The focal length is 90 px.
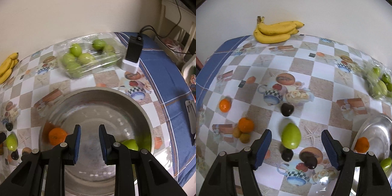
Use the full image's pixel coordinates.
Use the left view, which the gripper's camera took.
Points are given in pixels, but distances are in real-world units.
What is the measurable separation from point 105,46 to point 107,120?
0.220 metres

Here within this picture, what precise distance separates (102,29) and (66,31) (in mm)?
165

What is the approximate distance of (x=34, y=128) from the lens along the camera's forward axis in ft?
0.629

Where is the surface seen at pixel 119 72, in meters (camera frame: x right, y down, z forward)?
(0.061, -0.073, 0.256)

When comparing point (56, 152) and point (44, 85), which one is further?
point (44, 85)

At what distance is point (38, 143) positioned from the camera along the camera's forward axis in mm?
175

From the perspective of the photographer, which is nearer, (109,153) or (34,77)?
(109,153)

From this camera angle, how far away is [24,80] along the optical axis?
268mm

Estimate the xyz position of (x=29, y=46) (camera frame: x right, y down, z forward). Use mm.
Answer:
(-328, -268, 309)

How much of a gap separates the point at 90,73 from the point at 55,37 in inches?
11.27

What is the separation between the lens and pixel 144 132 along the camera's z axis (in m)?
0.163

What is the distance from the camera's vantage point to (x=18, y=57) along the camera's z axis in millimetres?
330

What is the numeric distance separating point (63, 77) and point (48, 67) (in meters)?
0.090

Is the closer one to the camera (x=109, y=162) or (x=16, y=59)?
(x=109, y=162)

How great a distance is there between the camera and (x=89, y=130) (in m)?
0.190

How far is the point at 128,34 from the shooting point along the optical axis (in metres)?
0.364

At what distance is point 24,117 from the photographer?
0.675 feet
